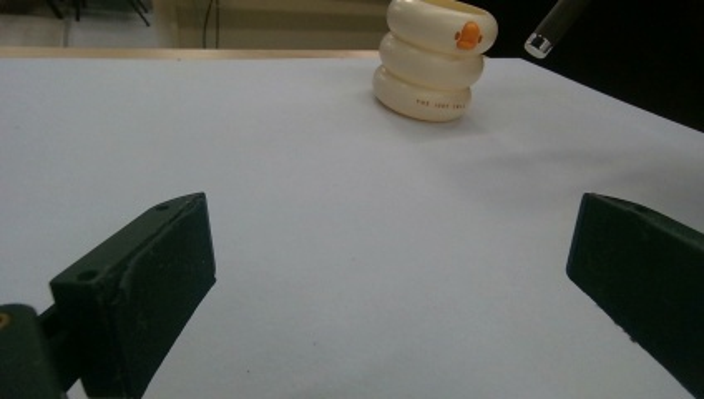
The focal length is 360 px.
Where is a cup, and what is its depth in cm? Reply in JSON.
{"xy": [430, 64], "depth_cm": 31.8}
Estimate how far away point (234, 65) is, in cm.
38.8
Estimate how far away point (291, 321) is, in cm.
15.7
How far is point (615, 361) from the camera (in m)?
0.170
